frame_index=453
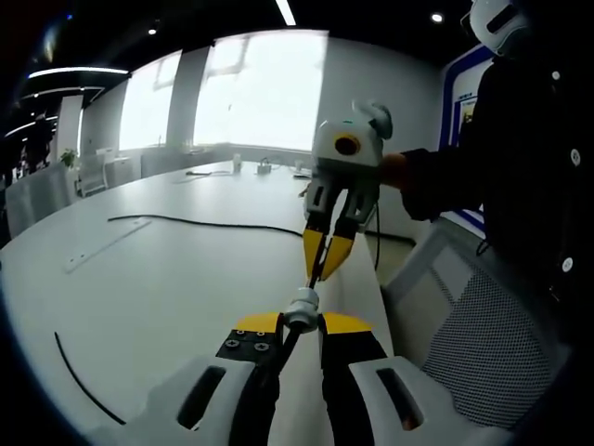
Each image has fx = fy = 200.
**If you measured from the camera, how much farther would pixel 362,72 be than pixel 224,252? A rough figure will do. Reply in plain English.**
Roughly 141 cm farther from the camera.

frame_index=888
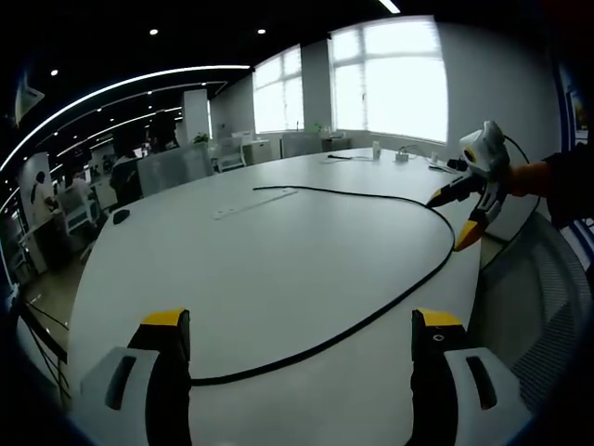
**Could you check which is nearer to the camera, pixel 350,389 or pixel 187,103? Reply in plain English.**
Looks like pixel 350,389.

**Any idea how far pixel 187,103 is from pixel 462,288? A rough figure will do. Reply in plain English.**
Somewhere around 699 cm.

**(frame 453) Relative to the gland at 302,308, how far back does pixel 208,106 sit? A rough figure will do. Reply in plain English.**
218 cm more distance.

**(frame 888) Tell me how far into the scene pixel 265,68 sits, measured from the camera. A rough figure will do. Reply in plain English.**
Maybe 345 cm.

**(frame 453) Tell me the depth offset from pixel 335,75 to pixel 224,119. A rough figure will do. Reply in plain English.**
48 cm farther.

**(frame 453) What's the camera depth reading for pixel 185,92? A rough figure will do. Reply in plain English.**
Around 219 cm.

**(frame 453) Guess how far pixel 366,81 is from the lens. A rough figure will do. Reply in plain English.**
The depth is 182 cm.

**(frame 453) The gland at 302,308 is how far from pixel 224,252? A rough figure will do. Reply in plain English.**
They're about 30 cm apart.

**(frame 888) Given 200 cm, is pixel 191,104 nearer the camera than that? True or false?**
False

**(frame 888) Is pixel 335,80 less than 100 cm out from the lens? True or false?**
False

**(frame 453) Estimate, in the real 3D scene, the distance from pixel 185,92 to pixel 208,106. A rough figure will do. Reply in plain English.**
Roughly 59 cm.

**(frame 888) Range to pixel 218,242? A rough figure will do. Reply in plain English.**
It's about 39 cm away.

